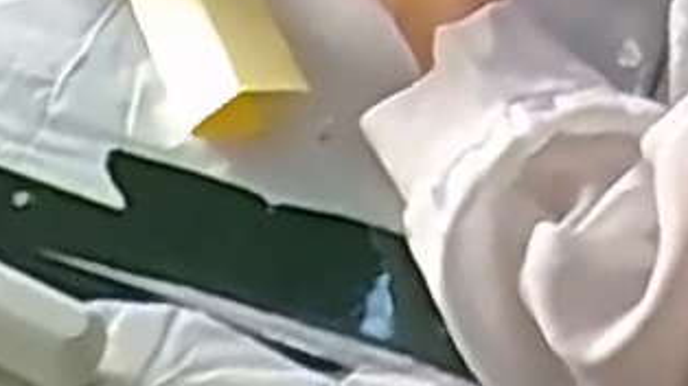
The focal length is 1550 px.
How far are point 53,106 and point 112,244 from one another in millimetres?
78

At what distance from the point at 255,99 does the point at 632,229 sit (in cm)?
18.0

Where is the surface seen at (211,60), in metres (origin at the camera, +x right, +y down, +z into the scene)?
(-0.053, -0.053, 0.619)

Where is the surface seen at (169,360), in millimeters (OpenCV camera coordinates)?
(-60, 57, 528)

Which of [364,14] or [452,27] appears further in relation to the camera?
[364,14]

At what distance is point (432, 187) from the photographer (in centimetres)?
56.2

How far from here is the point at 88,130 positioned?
60.7cm

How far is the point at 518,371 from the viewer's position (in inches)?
21.01

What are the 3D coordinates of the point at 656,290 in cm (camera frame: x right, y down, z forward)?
(9.5, 3.0, 48.2)

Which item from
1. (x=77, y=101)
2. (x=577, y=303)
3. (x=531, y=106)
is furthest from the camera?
(x=77, y=101)

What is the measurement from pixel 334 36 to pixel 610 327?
22.6 cm

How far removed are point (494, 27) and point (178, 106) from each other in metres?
0.127

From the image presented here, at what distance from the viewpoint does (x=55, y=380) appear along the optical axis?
19.54 inches

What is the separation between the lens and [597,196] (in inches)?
20.70

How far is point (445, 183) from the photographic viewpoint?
55.9 cm

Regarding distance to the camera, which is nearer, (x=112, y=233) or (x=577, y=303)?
(x=577, y=303)

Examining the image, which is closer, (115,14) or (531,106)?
(531,106)

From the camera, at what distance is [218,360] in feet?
1.747

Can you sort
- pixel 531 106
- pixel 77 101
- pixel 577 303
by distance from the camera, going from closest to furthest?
pixel 577 303 < pixel 531 106 < pixel 77 101

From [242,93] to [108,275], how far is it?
98 millimetres

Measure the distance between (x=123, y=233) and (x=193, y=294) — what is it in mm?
41

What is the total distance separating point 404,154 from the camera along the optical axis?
0.590 m

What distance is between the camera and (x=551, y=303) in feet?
1.657
